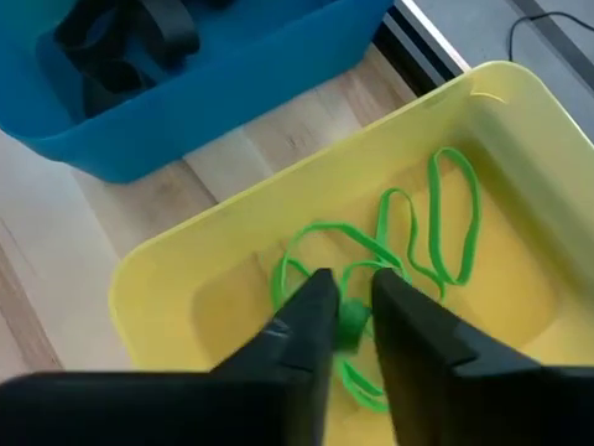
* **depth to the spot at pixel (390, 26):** 8.6 inches
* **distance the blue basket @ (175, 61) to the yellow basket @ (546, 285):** 8.9 inches
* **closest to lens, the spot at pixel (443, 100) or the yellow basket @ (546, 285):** the spot at pixel (443, 100)
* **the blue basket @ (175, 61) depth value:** 8.5 inches
